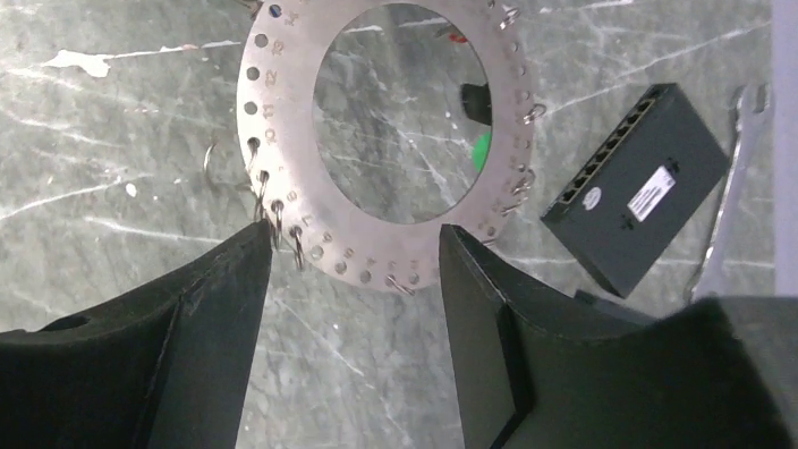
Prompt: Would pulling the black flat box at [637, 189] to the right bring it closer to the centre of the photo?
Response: no

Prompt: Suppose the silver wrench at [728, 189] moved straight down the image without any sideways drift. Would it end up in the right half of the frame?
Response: yes

